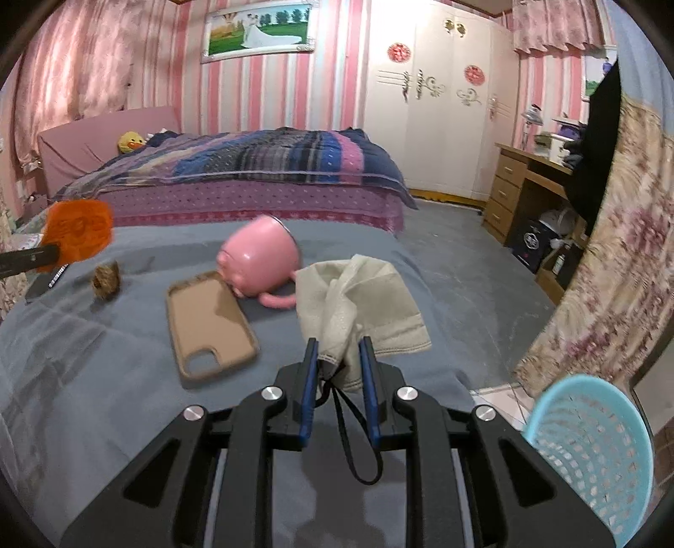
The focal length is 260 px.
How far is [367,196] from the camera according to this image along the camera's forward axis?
3.195 feet

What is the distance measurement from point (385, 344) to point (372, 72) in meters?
2.391

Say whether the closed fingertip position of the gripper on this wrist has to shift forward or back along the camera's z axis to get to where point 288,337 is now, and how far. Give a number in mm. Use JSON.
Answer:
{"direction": "forward", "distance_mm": 100}

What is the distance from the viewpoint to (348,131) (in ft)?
7.241

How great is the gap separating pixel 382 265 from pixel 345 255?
199 millimetres

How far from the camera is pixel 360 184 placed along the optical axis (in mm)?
950

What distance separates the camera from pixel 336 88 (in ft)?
7.418

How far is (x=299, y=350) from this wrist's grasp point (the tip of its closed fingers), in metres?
0.100

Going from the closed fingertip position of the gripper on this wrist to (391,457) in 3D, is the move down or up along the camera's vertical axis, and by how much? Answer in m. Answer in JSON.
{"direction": "down", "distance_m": 0.087}

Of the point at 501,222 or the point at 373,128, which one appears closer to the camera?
the point at 501,222

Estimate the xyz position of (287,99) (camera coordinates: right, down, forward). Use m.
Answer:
(-0.548, -1.926, 2.316)

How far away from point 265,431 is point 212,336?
0.610ft

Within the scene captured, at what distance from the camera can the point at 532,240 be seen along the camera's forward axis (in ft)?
4.519

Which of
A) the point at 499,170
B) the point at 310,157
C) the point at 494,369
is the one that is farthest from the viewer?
the point at 499,170

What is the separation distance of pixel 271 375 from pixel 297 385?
0.407ft

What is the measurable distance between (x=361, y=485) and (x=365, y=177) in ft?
3.164

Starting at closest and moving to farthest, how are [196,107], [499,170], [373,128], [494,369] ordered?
[494,369], [499,170], [373,128], [196,107]

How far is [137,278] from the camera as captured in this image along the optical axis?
0.917ft

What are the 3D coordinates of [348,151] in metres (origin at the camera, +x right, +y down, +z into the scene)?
(0.043, -0.518, 0.993)

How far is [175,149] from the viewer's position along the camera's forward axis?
4.681ft

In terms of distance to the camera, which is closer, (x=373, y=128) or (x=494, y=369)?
(x=494, y=369)

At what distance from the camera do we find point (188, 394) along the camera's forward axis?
16.7 cm

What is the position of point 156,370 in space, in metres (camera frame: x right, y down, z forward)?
(-0.161, 0.084, 0.179)

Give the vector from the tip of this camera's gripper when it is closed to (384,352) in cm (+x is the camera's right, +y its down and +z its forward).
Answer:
(2.4, 0.4, 0.3)

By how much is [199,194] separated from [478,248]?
1.677 metres

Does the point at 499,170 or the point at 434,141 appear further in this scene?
the point at 434,141

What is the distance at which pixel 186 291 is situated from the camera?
0.886 feet
